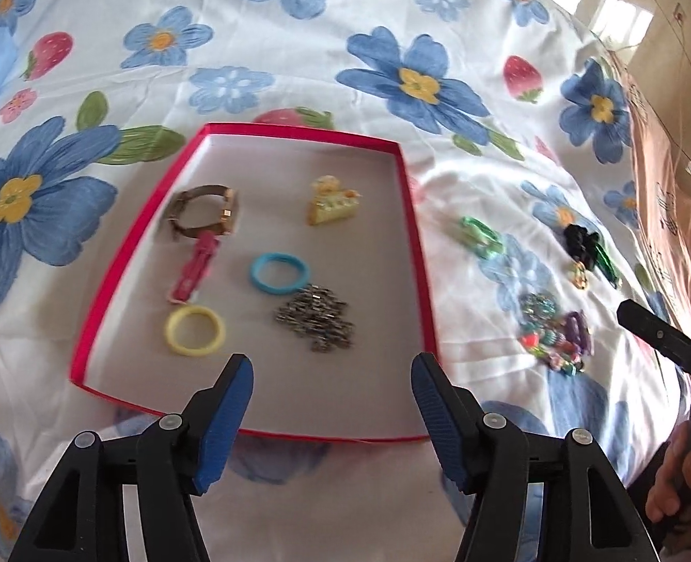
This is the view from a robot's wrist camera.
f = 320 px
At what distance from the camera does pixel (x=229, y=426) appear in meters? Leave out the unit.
0.081
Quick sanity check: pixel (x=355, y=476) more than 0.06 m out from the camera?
Yep.
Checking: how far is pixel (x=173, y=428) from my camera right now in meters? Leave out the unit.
0.067
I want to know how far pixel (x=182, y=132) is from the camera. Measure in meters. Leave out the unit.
0.306
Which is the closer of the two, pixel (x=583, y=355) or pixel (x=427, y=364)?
pixel (x=427, y=364)
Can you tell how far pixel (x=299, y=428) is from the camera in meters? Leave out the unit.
0.165
